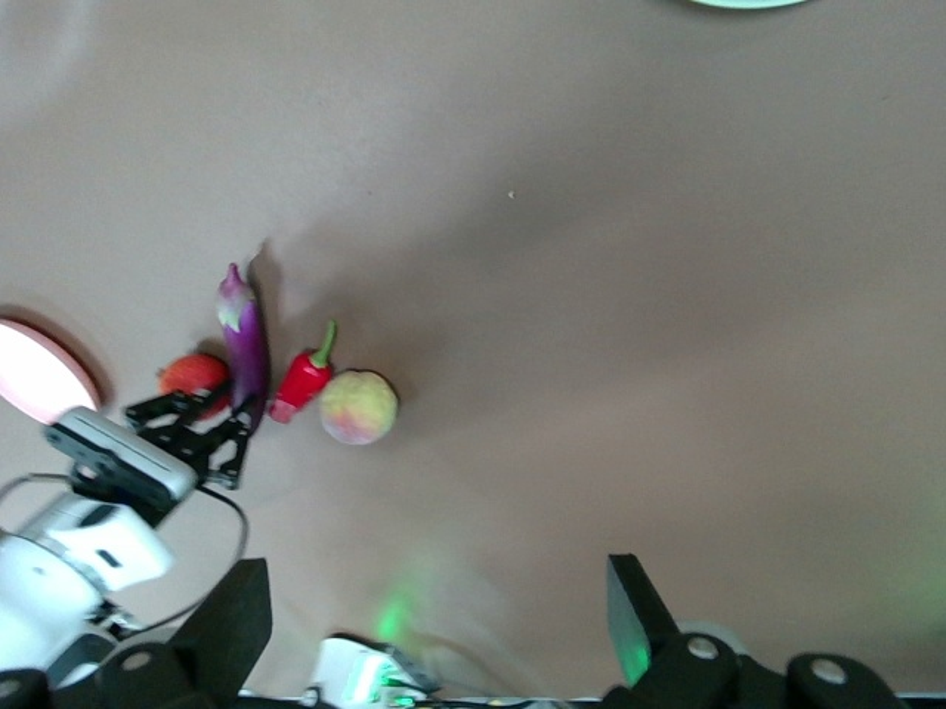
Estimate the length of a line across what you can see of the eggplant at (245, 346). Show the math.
Actual size ≈ 4.4 cm
Edges: (227, 350), (267, 343)
Size in the image = sqrt((267 - 227)^2 + (350 - 343)^2) = 41 px
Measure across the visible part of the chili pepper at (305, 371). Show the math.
Actual size ≈ 4.3 cm
Edges: (293, 360), (323, 388)
Size in the image = sqrt((323 - 293)^2 + (388 - 360)^2) = 41 px
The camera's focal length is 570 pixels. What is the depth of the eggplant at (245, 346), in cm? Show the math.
Distance = focal length * actual size / size in the image = 570 * 4.4 / 41 = 61.2 cm
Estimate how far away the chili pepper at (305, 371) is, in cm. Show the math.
Distance = focal length * actual size / size in the image = 570 * 4.3 / 41 = 59.8 cm
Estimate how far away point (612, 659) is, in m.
0.824
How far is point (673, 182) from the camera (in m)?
0.400
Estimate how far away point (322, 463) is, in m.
0.737
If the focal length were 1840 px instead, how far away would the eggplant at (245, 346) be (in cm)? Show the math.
Distance = focal length * actual size / size in the image = 1840 * 4.4 / 41 = 197.5 cm
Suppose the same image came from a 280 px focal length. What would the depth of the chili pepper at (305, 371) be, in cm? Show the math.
Distance = focal length * actual size / size in the image = 280 * 4.3 / 41 = 29.4 cm
